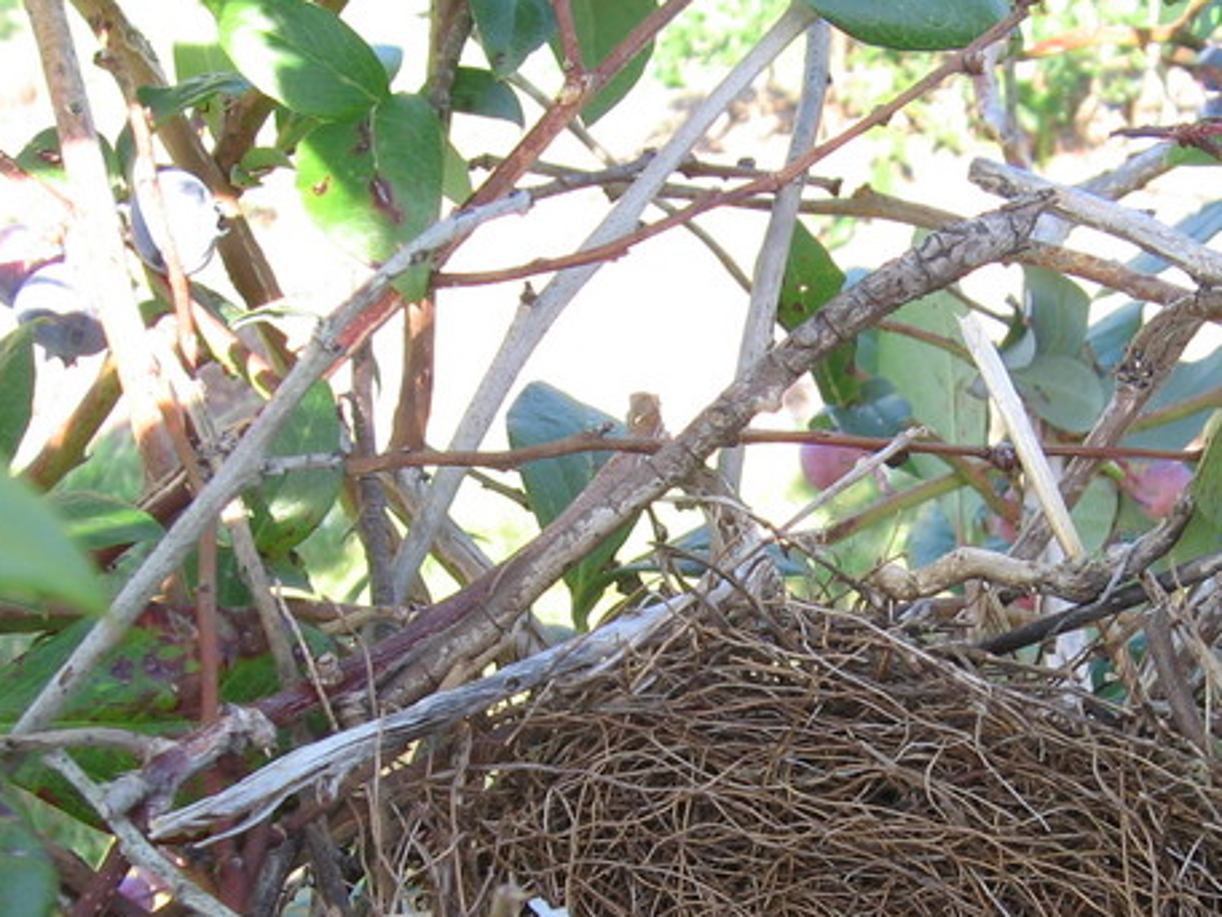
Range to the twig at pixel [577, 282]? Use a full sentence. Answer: From where the picture was taken, the twig at pixel [577, 282] is about 29 cm away.
